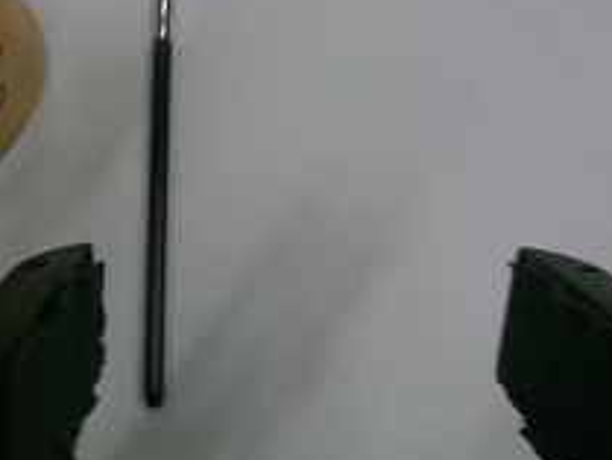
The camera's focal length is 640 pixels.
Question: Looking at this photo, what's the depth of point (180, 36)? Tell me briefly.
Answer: Seen from the camera, point (180, 36) lies at a depth of 20.8 cm.

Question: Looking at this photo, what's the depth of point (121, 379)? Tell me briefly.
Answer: Seen from the camera, point (121, 379) lies at a depth of 17.9 cm.

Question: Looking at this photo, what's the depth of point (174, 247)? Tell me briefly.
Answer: Seen from the camera, point (174, 247) lies at a depth of 19.0 cm.

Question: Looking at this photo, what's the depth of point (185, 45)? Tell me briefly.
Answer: Seen from the camera, point (185, 45) lies at a depth of 20.7 cm.

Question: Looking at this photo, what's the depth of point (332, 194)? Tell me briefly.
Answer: Seen from the camera, point (332, 194) lies at a depth of 20.0 cm.

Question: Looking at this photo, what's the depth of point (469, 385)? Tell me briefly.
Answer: Seen from the camera, point (469, 385) lies at a depth of 19.0 cm.

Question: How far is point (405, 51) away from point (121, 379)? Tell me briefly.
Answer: The real-world distance between point (405, 51) and point (121, 379) is approximately 13.8 cm.

